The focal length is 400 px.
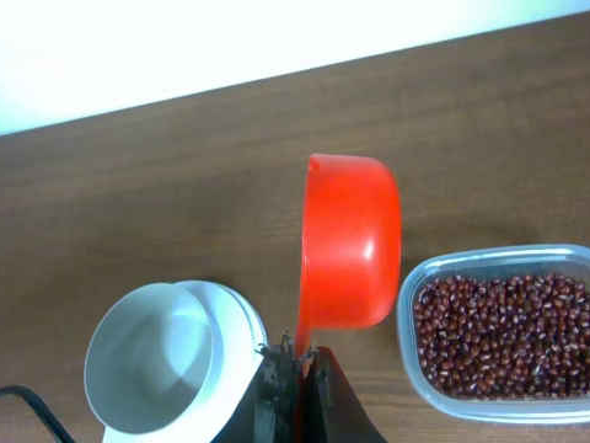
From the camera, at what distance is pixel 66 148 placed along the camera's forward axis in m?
0.612

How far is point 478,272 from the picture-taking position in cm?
31.5

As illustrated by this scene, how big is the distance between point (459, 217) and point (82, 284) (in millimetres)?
439

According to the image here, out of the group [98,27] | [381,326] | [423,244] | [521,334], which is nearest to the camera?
[521,334]

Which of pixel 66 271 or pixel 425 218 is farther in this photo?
pixel 66 271

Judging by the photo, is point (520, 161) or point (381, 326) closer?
point (381, 326)

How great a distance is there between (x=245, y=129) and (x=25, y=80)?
326mm

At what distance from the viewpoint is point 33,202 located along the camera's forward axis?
578 mm

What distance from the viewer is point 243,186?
0.487 meters

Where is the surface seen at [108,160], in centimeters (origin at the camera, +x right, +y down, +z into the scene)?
(-26.5, -8.7, 57.5)

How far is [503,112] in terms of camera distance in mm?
436

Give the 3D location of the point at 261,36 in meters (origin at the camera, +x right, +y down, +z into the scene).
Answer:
(-0.042, -0.232, 0.499)

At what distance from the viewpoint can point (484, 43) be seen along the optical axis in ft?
1.588

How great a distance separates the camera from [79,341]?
45.4 cm

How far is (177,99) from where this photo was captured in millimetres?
592

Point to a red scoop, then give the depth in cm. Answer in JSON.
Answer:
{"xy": [346, 246], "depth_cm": 9.3}

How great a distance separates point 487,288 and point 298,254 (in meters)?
0.189

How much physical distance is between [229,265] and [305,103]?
0.759ft

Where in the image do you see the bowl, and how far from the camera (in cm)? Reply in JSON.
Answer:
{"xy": [150, 357], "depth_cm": 37.5}
